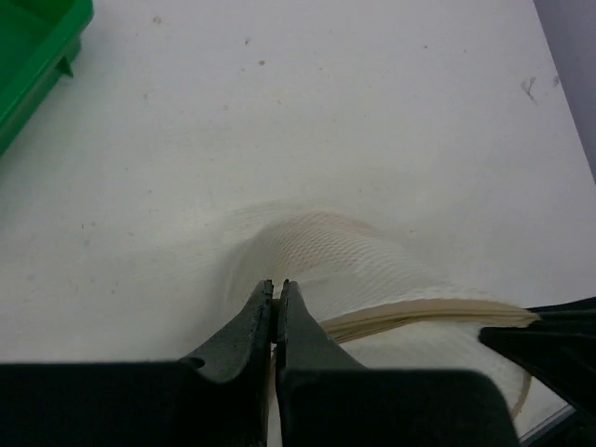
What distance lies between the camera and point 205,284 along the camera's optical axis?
32.7 cm

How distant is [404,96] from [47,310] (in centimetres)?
44.3

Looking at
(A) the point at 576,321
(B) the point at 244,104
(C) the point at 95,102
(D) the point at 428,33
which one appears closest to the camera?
(A) the point at 576,321

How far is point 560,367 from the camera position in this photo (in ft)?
0.608

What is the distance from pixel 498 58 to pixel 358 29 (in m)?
0.253

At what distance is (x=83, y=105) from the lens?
317 millimetres

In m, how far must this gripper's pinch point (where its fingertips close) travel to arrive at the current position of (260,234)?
0.211

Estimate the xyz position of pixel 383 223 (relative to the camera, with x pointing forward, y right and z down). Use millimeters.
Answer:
(413, 90, -3)

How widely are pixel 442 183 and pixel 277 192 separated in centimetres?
22.3

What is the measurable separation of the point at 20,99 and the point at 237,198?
17.9 centimetres

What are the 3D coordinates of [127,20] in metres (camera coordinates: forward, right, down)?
(0.347, -0.171, -0.199)

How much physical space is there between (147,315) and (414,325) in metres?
0.226

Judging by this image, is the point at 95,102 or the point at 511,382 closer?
the point at 511,382

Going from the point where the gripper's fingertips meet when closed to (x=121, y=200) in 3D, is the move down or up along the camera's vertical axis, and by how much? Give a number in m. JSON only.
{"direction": "up", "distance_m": 0.047}

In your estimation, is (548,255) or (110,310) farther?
(548,255)

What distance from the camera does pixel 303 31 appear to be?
1.390 feet

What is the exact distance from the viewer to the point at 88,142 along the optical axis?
31.3 centimetres

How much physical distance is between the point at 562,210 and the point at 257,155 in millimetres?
475

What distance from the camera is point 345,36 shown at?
1.466 ft

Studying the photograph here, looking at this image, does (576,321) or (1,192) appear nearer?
(576,321)

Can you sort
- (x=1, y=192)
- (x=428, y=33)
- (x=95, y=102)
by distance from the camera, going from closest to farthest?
(x=1, y=192) < (x=95, y=102) < (x=428, y=33)

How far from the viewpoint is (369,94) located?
44.2 cm

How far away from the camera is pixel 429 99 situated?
1.578 ft

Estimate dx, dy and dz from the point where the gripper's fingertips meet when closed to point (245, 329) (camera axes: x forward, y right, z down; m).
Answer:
(-0.054, -0.007, 0.002)

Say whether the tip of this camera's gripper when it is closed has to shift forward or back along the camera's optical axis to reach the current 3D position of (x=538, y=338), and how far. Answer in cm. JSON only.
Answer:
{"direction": "forward", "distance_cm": 3.4}

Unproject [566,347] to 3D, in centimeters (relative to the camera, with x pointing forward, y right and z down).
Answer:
(17.9, 13.1, 6.1)

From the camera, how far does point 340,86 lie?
429 millimetres
